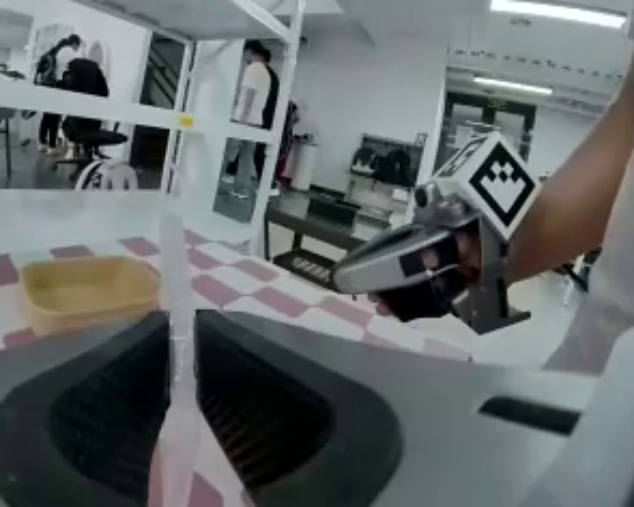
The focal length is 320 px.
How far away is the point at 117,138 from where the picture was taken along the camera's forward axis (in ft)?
8.249

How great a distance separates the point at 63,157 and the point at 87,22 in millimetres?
1887

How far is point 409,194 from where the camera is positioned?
458.6 cm

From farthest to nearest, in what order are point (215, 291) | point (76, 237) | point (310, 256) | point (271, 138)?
1. point (310, 256)
2. point (271, 138)
3. point (76, 237)
4. point (215, 291)

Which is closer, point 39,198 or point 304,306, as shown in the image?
point 304,306

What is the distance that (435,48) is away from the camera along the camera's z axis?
13.641ft

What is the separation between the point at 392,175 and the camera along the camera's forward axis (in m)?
4.477

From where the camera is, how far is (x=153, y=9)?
0.888 meters

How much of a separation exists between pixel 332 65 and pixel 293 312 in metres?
4.633

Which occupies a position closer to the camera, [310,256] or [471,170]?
[471,170]

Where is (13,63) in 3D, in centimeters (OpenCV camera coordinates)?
(-477.0, -295.3, 305.5)

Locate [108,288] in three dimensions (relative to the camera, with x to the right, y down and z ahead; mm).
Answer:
(-276, 64, 393)

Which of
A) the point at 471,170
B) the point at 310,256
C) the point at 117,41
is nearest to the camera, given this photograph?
the point at 471,170

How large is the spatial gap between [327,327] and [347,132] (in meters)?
4.428

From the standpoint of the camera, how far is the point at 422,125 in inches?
176.43

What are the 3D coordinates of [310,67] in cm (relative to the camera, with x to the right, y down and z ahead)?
(6.3, -261.7, 430.2)

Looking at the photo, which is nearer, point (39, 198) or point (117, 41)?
point (39, 198)

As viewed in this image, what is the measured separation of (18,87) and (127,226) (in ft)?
2.037

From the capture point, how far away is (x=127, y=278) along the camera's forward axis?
40.4 cm

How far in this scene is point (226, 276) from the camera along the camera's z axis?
22.62 inches

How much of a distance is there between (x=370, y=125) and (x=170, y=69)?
2858 millimetres

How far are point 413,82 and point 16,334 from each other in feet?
16.448

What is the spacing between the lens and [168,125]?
71.5 cm
